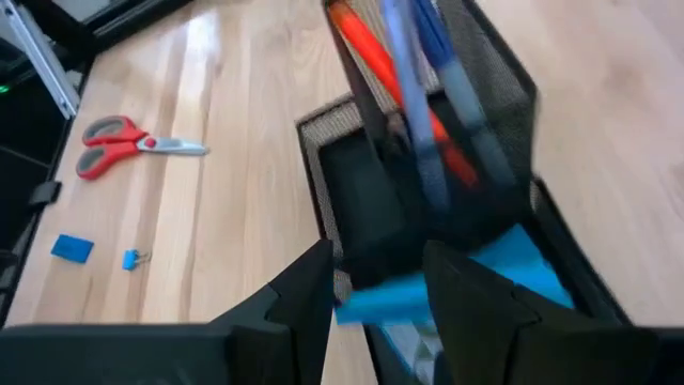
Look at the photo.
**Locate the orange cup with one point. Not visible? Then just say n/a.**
n/a

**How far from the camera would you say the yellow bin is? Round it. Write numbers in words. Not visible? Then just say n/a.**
n/a

